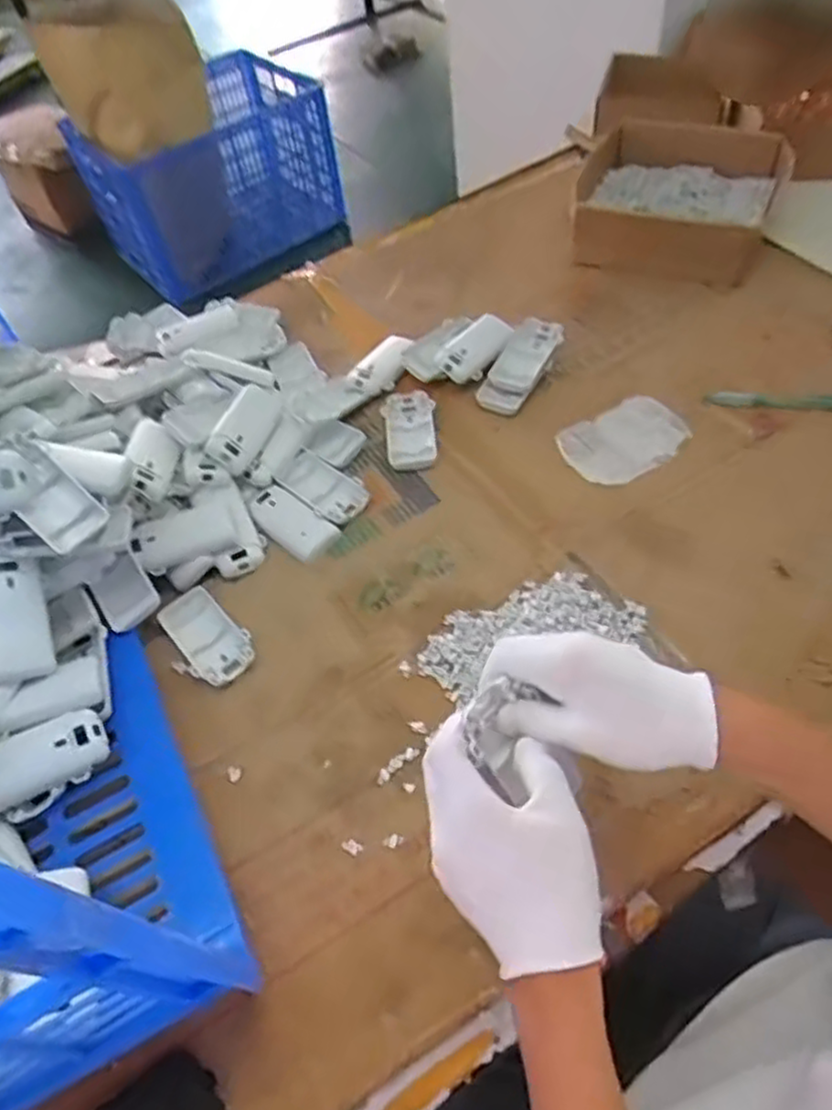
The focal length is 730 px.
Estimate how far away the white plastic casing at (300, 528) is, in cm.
66.4
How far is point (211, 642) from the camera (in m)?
0.598
